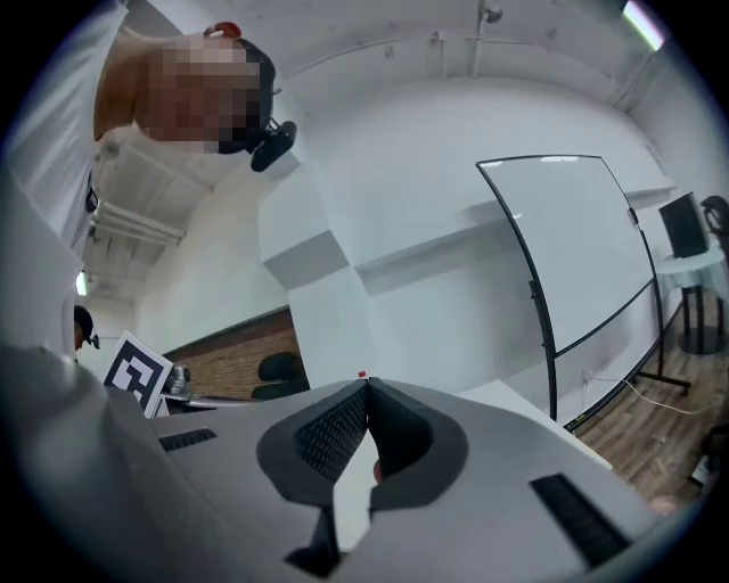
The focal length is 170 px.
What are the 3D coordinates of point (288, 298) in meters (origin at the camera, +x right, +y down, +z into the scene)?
(-0.411, 0.045, 0.871)

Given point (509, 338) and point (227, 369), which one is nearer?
point (509, 338)

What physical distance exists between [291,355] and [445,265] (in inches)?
41.09

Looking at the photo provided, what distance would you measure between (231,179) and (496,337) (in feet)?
7.938

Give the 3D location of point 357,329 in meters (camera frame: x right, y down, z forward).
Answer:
(-0.040, 0.175, 0.756)

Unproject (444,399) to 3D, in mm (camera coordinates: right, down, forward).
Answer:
(40, 55, 74)

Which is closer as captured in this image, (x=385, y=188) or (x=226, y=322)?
(x=385, y=188)

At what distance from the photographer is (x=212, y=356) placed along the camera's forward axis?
129.5 cm

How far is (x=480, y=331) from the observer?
750mm

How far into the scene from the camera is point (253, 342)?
1138 millimetres

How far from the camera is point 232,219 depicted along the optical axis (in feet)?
3.769

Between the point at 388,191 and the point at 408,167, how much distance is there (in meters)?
0.186

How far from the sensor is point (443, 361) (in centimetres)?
78.7

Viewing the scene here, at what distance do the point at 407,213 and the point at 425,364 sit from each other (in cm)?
75.7

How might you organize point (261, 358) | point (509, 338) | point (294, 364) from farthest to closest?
point (261, 358) > point (294, 364) > point (509, 338)

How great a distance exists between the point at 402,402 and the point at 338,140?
54.35 inches

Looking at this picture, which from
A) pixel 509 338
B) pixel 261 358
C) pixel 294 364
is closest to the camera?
pixel 509 338

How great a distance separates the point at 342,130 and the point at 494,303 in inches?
56.96

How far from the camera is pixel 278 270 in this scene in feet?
2.604

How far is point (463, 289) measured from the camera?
794 mm

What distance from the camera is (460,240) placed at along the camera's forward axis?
0.815 meters

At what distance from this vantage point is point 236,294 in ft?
3.428

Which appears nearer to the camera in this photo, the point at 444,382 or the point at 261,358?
the point at 444,382
